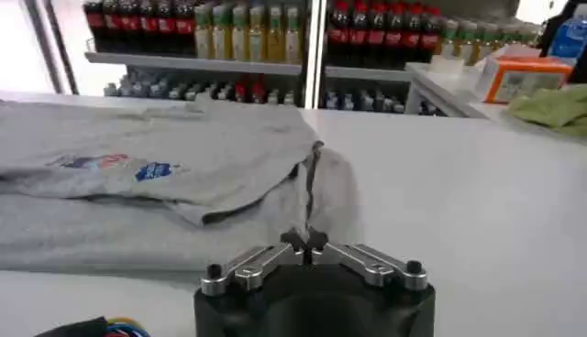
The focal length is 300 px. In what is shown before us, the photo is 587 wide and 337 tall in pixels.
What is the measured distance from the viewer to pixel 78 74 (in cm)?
189.6

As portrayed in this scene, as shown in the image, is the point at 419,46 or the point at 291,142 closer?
the point at 291,142

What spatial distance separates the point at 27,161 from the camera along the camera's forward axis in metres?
0.343

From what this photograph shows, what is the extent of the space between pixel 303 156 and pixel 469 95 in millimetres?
583

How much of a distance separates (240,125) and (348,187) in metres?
0.212

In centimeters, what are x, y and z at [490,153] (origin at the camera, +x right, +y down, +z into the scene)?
(28.6, -3.1, 44.6)

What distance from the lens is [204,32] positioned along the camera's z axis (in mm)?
1190

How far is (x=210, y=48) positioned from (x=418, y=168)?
1.092 meters

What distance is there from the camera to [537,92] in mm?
576

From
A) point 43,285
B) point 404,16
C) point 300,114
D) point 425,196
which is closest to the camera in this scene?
point 43,285

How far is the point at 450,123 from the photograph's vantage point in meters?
0.548

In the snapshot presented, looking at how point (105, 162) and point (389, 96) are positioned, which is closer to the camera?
point (105, 162)

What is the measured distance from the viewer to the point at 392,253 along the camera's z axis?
25.8 centimetres

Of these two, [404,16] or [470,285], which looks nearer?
[470,285]

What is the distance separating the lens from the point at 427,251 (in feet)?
0.860

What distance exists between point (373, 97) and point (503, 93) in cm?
72.5

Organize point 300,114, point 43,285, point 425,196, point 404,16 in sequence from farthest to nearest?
point 404,16
point 300,114
point 425,196
point 43,285

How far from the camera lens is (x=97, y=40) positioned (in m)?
1.239

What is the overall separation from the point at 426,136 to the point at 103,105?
21.64 inches

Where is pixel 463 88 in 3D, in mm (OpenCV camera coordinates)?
(443, -229, 802)

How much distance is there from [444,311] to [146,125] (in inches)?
17.37

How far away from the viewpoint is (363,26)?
1.176 metres

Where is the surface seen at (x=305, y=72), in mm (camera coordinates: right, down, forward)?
(34, -396, 1184)
